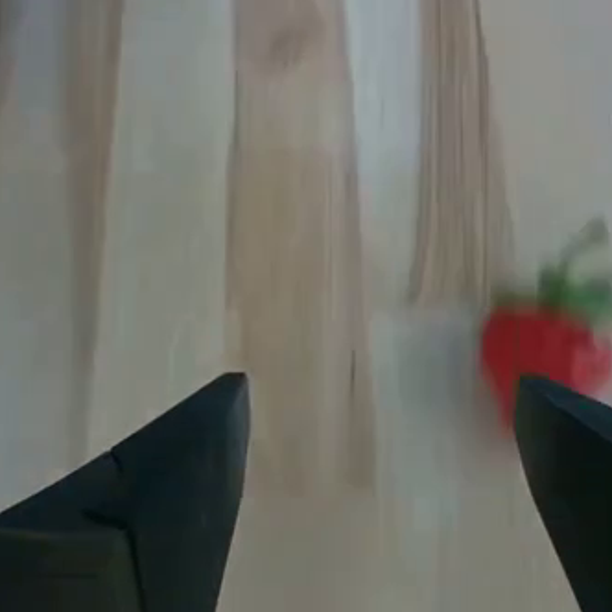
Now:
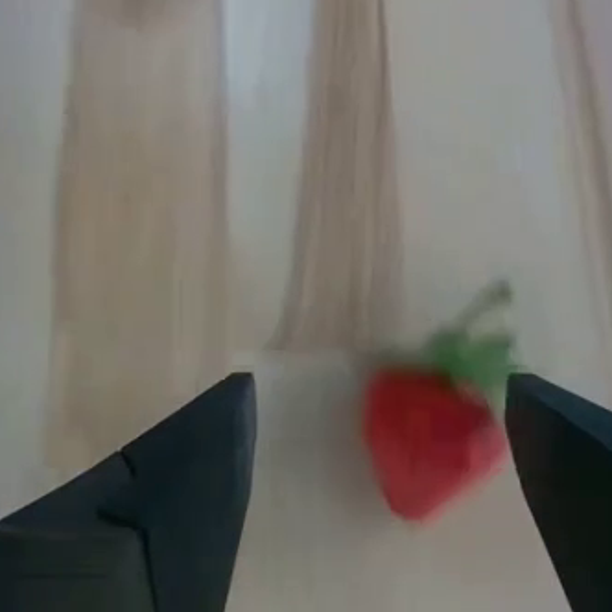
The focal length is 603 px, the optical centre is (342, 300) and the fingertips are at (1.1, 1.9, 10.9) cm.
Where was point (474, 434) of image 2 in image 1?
[578, 351]
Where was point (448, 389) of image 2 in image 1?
[556, 317]
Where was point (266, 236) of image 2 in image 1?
[392, 228]
